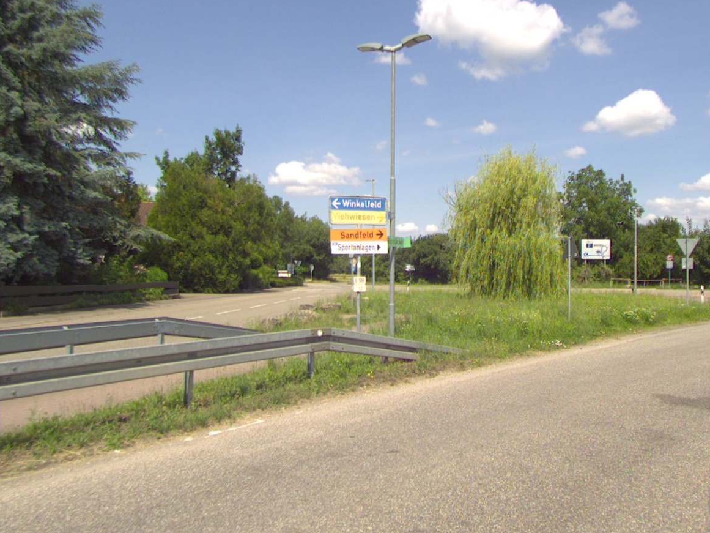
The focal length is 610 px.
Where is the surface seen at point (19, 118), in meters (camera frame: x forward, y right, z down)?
(21.52, -11.65, -4.96)

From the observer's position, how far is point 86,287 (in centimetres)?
2486

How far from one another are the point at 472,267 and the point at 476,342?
25.6 m

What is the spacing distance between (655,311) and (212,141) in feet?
162

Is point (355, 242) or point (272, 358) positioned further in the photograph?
point (355, 242)

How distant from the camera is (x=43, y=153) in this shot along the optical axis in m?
22.6

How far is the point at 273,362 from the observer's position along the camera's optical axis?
8.79m

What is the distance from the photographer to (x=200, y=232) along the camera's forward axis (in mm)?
43249

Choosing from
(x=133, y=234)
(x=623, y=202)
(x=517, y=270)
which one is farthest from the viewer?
(x=623, y=202)

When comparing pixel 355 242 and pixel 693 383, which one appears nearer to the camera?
pixel 693 383

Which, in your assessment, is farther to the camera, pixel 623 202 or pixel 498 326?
pixel 623 202

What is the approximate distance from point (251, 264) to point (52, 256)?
33865mm

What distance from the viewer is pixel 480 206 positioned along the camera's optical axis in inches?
1489

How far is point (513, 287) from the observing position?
1412 inches

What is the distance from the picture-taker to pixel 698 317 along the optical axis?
21851mm

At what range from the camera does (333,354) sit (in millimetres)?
9473

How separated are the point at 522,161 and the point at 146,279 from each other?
22473 mm

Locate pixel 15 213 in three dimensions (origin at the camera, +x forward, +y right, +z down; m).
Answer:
(20.59, -11.29, -1.69)

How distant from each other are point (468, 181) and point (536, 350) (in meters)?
28.2

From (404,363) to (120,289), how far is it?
2506 cm

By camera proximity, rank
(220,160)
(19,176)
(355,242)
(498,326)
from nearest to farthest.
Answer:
1. (355,242)
2. (498,326)
3. (19,176)
4. (220,160)

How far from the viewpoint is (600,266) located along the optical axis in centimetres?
7693

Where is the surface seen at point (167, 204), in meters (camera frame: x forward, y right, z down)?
(43.76, -13.36, -4.29)
